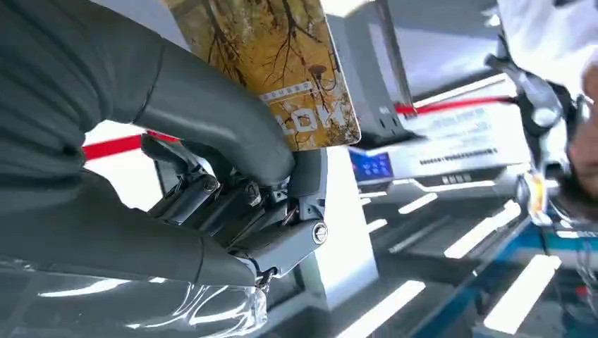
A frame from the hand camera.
the point at (508, 69) depth (from camera)	5.1 feet
3D dist the point at (577, 110) to the point at (508, 69)	1.2 feet
distance camera to the point at (577, 110)	4.8 feet
